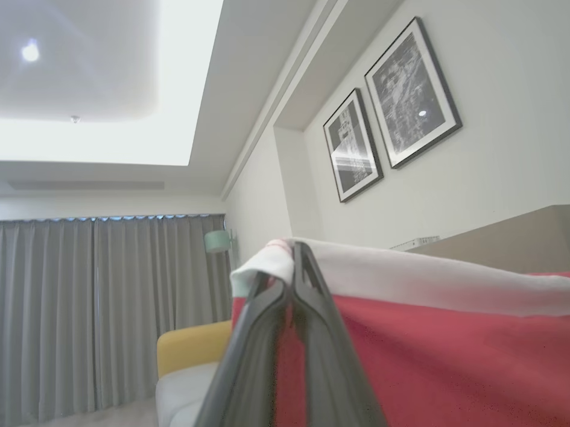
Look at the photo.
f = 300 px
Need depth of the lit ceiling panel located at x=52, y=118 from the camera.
7.7 ft
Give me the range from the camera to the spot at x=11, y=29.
5.4 ft
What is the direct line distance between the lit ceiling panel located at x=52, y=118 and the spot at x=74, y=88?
1.4 ft
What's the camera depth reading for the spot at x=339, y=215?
6.8 ft
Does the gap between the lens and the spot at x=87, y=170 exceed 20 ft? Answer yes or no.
no
